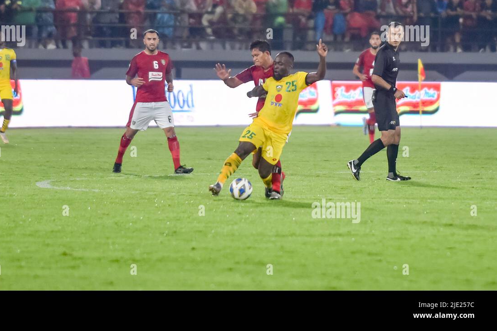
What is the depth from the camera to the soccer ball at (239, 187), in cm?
1078.9
